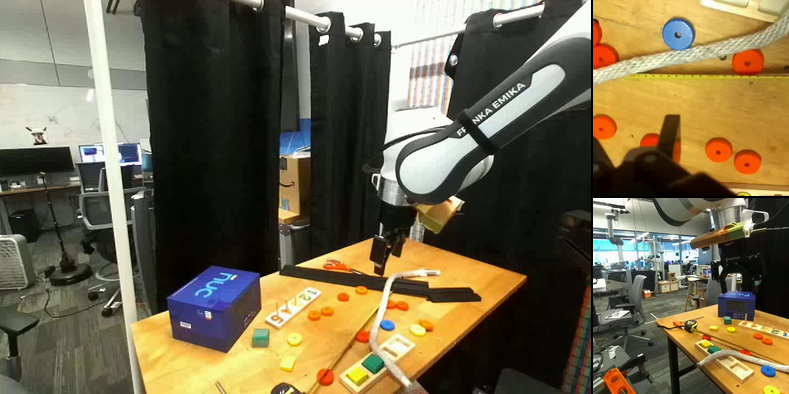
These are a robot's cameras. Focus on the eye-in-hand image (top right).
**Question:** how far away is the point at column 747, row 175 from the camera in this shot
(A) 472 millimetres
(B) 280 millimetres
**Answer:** A

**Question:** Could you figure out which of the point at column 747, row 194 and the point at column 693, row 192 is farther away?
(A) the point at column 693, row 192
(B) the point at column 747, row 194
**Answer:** B

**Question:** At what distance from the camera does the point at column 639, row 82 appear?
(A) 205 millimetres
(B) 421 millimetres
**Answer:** B

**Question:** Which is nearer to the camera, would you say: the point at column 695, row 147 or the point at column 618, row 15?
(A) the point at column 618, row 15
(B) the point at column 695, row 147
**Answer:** A

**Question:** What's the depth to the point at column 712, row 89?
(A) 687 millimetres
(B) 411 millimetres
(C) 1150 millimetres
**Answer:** B

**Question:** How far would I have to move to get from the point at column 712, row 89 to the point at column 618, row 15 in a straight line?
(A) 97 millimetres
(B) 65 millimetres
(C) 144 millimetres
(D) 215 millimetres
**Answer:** C

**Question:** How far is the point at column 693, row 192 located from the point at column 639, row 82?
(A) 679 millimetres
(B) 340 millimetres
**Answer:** B

